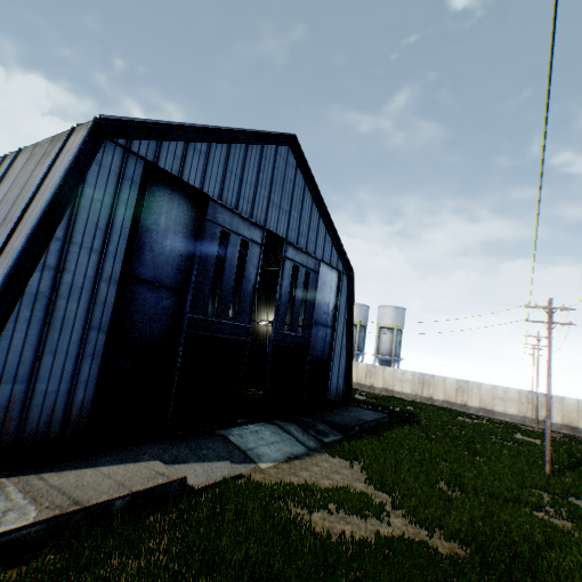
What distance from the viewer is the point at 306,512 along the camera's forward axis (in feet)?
39.8

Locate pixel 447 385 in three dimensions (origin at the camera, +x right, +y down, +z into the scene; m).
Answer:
(18.73, 11.19, 46.05)

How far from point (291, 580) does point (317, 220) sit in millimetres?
20844

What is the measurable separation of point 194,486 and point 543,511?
14.3 meters

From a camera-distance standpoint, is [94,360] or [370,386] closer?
[94,360]

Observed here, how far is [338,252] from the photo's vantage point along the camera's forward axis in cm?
2859

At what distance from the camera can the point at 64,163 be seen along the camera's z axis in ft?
36.6

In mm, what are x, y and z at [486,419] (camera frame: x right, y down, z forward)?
(20435, 13374, 40691)

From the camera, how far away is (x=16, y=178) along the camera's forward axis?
13061 mm

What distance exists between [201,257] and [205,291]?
1.58 meters

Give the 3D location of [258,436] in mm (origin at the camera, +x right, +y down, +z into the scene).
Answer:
(-1635, 7008, 17991)

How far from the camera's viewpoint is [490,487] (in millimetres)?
16657

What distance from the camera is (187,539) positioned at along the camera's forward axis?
29.9 ft

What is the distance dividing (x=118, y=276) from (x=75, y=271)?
1.54 metres

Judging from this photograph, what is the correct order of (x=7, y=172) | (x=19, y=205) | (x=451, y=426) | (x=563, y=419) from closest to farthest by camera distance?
(x=19, y=205) < (x=7, y=172) < (x=451, y=426) < (x=563, y=419)

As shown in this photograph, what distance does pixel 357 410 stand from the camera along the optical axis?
30.1 metres

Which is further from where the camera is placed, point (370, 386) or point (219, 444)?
point (370, 386)

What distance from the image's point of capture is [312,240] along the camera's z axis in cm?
2513

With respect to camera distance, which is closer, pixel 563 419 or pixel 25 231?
pixel 25 231

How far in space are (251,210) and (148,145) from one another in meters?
6.74

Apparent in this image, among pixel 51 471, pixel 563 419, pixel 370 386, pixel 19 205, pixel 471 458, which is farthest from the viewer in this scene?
pixel 370 386

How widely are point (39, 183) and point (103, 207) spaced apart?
6.63 feet

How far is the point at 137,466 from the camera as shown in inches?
458
